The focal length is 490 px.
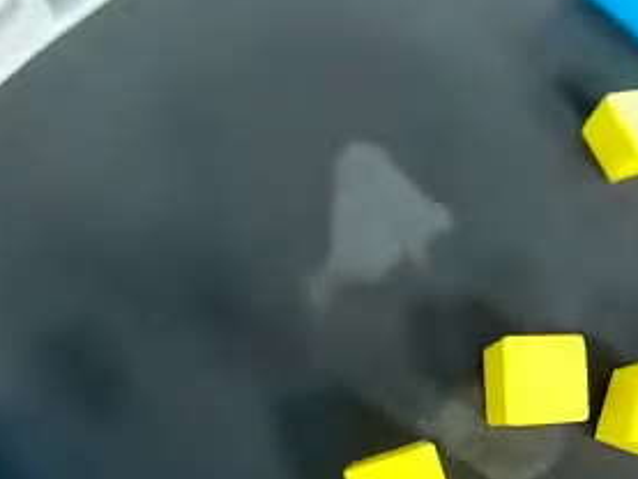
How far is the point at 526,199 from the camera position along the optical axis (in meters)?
0.198

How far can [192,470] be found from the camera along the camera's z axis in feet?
0.553

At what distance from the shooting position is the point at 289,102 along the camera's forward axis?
8.97 inches

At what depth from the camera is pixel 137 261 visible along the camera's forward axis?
8.03 inches

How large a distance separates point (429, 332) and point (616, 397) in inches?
3.07

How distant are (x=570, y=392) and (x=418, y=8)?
8.54 inches

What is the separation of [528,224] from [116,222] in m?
0.183

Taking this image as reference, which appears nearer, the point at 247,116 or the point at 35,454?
the point at 35,454

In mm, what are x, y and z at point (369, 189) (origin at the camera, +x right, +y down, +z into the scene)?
(21, -21, 205)

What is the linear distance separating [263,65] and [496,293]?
0.160 m

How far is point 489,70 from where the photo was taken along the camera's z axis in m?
0.229

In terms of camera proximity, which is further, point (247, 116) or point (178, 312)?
point (247, 116)

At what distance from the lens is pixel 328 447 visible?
0.167 meters

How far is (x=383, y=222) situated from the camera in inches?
7.83

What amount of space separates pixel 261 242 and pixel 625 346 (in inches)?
6.23

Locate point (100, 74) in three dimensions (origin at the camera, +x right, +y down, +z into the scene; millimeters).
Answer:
(-129, -101, 253)

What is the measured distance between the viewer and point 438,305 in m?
0.183

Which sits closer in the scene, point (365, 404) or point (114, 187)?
point (365, 404)

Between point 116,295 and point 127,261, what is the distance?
0.016m

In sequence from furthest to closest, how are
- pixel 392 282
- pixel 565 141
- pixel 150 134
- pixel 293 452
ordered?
pixel 150 134
pixel 565 141
pixel 392 282
pixel 293 452

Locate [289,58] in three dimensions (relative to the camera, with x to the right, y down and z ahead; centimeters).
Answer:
(-1.9, -9.4, 24.0)

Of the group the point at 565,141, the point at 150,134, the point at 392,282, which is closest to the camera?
the point at 392,282

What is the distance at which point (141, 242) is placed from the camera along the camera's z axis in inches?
8.16
